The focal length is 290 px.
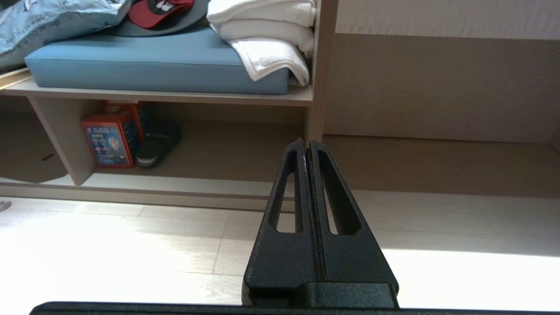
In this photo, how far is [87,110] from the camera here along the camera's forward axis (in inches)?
39.27

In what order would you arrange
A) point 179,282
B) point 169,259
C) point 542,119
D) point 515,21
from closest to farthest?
point 515,21, point 179,282, point 169,259, point 542,119

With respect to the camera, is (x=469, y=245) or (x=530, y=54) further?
(x=530, y=54)

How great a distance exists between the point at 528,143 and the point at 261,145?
1.282 m

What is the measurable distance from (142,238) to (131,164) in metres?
0.301

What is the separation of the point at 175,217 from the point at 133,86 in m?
0.452

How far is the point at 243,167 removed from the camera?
1095 mm

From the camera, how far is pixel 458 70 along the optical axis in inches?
46.91

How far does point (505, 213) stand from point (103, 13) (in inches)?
56.84

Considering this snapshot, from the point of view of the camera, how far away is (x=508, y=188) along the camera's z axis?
112.6 cm

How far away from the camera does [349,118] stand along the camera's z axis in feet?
4.439

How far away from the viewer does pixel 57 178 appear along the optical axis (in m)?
1.026

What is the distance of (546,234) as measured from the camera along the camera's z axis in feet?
3.119

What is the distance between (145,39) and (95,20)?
13.2cm

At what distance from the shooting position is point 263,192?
98.1cm

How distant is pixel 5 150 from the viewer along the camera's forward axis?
1.154 meters

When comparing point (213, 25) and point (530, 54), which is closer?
point (213, 25)

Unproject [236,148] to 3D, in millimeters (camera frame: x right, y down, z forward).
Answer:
(-192, -48, 1197)

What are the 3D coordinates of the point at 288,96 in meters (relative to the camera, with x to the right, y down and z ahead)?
(0.017, -0.174, 0.782)

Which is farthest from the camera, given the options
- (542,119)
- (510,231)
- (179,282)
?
(542,119)

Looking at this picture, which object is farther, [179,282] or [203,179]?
[203,179]

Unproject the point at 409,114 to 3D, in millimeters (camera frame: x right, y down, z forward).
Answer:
(586, -208, 1322)

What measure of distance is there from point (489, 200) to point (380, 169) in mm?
409
